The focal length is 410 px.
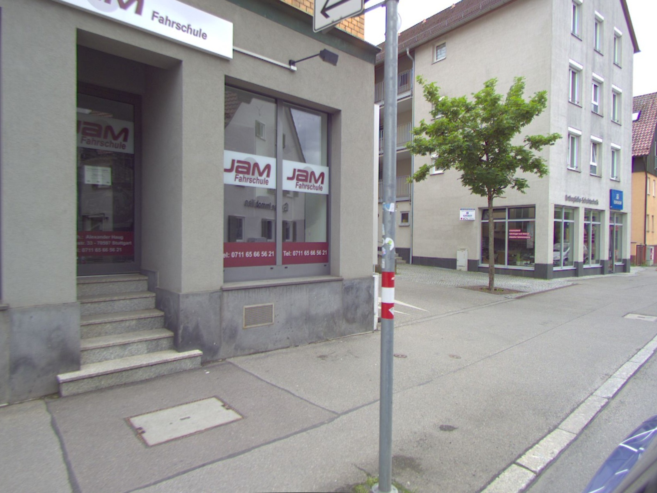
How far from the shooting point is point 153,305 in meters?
4.82

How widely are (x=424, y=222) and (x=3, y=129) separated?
19.5 metres

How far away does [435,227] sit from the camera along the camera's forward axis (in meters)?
20.6

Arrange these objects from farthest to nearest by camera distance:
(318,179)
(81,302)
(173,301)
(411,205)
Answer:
(411,205), (318,179), (173,301), (81,302)

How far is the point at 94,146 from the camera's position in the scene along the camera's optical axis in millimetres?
4841

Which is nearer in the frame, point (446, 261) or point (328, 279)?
point (328, 279)

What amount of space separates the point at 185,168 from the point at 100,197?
15.4 feet

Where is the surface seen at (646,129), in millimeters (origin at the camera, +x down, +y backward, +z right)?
(-8624, -32615, 24332)

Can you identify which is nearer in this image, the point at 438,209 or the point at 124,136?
the point at 124,136

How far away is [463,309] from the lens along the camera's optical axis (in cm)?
893

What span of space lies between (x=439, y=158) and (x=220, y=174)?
9.42 m

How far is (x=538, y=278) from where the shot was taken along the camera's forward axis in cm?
1576

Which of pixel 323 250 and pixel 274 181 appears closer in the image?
pixel 274 181

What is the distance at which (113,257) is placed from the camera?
5.01 meters

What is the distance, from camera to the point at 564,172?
17.0 meters

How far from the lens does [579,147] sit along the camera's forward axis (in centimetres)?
1817

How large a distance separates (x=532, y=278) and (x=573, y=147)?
6143 mm

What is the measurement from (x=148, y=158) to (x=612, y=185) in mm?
21684

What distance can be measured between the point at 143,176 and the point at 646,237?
37086 millimetres

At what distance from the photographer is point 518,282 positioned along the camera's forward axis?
47.1 ft

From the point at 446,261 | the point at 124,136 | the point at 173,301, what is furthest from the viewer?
the point at 446,261

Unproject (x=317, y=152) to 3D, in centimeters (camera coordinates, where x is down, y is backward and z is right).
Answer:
(-144, -643, -18)

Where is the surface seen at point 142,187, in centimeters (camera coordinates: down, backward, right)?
(-75, -525, -246)
